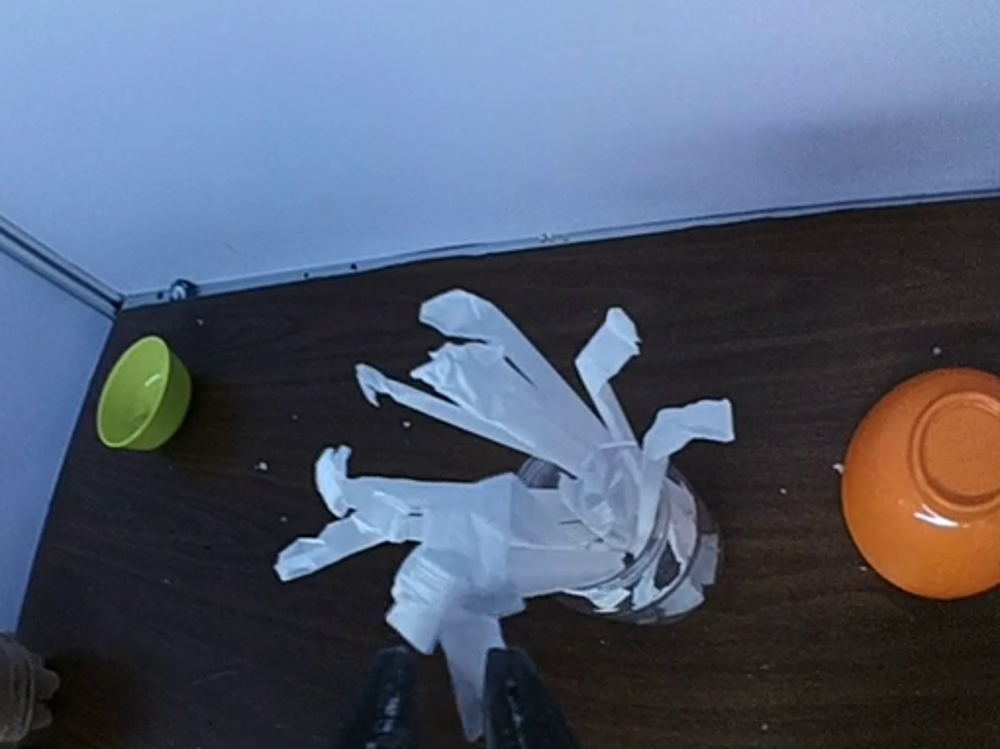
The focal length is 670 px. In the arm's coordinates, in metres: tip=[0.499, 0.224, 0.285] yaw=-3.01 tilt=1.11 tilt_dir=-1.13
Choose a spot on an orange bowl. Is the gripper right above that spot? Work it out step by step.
Orange bowl: pixel (948, 487)
Where the gripper would land: (452, 677)
Gap right in the picture: about 0.122 m
Gap up in the picture: about 0.059 m
Picture right, in the arm's axes = (cos(yaw), sin(yaw)) = (cos(-3.01), sin(-3.01)) = (-0.991, -0.131)
Picture up, in the arm's axes = (-sin(yaw), cos(yaw)) = (0.131, -0.991)
Move = gap right * picture right + gap up * picture up = 0.122 * (-0.991, -0.131) + 0.059 * (0.131, -0.991) = (-0.113, -0.074) m
New position = tip + move = (0.499, 0.224) + (-0.113, -0.074) = (0.386, 0.150) m
Distance to move = sqrt((-0.113)^2 + (-0.074)^2) = 0.135 m
Lined up (within 0.02 m)? 0.135 >= 0.02, so no
